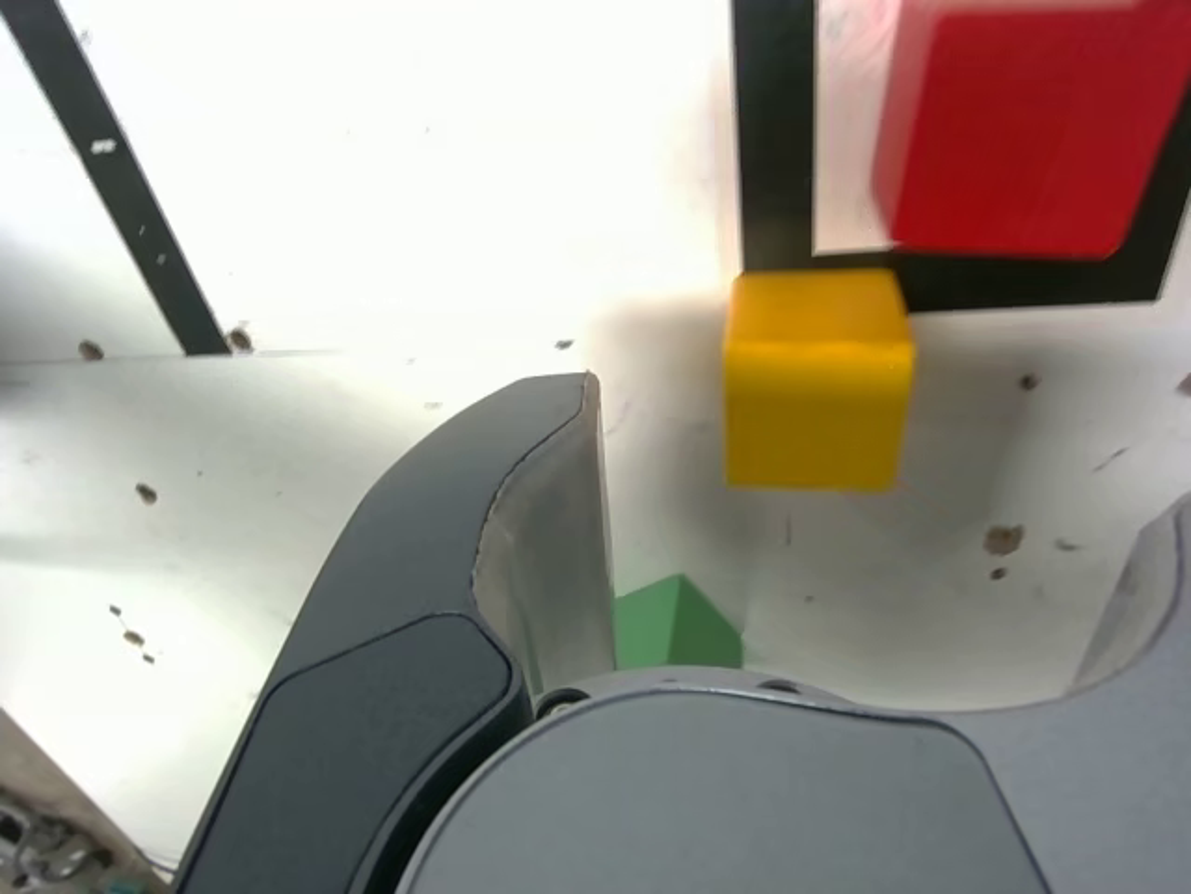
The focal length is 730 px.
Does the yellow cube at (819, 371) fit in 4 in of space side to side?
Yes

Does the yellow cube at (819, 371) or the red cube at (1013, 131) sit farther from the camera? Answer in a sentence.
The yellow cube is farther.

How far apart are the yellow cube at (819, 371) and the green cube at (674, 624) in real space, point to point? Tell me briefly.
Roughly 4.6 in.

What is the longest dimension of the yellow cube at (819, 371)? Answer in a sentence.
I'd guess 2.2 in.

